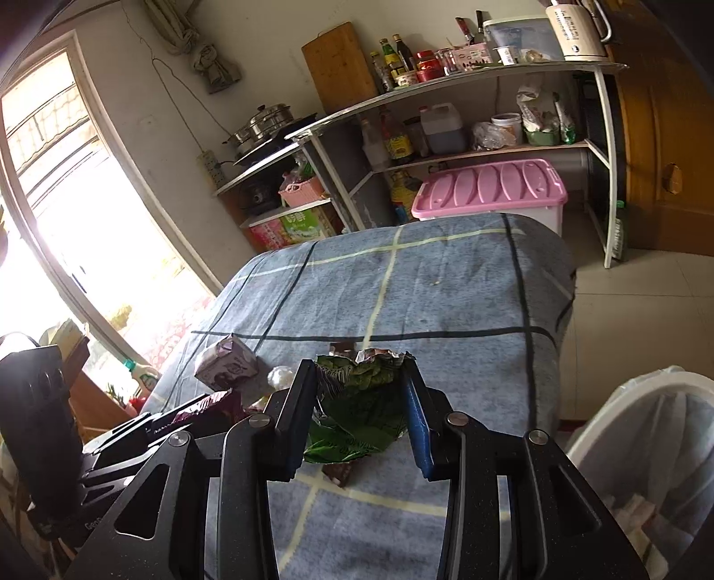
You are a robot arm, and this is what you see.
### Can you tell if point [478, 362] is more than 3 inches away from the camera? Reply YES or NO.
YES

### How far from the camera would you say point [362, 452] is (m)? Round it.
About 0.11 meters.

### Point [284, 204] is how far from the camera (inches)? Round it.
The depth is 48 inches.

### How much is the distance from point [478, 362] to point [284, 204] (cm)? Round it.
Looks like 120 centimeters.

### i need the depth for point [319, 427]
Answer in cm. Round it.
Point [319, 427] sits about 11 centimeters away.

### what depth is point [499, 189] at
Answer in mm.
Point [499, 189] sits about 756 millimeters away.

